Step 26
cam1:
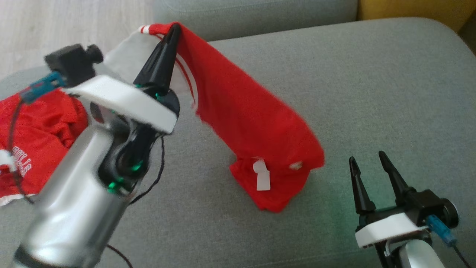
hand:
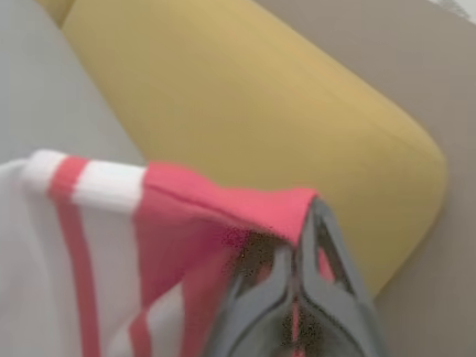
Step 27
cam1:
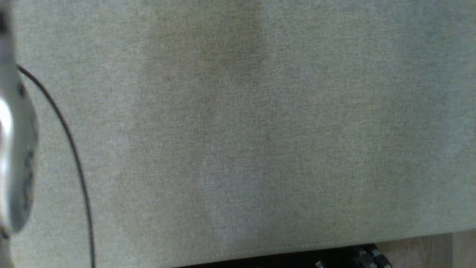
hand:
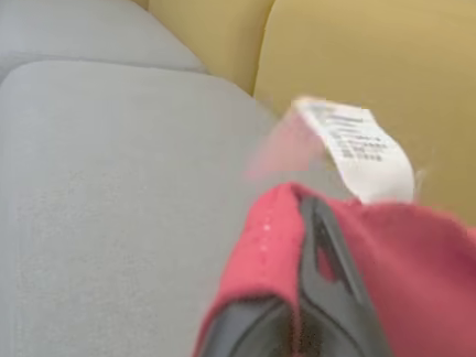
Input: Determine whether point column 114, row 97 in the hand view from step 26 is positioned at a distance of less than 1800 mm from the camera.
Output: Yes.
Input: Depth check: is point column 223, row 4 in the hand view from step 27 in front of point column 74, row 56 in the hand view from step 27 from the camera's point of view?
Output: No.
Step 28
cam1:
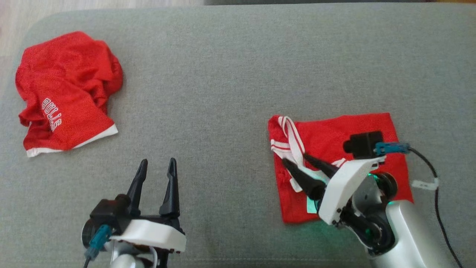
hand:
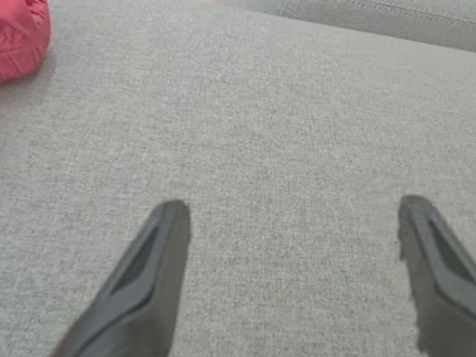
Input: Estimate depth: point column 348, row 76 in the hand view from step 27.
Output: 1039 mm.
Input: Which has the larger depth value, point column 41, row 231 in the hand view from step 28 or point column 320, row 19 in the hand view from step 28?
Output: Point column 320, row 19 in the hand view from step 28.
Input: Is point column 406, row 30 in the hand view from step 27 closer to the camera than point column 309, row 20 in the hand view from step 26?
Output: Yes.
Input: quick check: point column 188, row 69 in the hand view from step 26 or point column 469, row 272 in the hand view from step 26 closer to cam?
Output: Point column 469, row 272 in the hand view from step 26.
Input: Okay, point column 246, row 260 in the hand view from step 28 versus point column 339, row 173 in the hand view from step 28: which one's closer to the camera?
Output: Point column 246, row 260 in the hand view from step 28.
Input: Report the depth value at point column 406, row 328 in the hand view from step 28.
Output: 202 mm.
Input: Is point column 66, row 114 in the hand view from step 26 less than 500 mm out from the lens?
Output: No.
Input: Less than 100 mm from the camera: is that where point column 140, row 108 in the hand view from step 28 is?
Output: No.
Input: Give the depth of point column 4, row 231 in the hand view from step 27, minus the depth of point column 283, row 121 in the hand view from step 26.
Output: -206 mm.
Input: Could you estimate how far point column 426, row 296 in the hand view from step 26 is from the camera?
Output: 939 mm.
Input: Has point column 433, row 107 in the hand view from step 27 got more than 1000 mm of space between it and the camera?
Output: No.
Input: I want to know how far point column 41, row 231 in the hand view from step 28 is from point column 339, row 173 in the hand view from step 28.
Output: 135 mm.
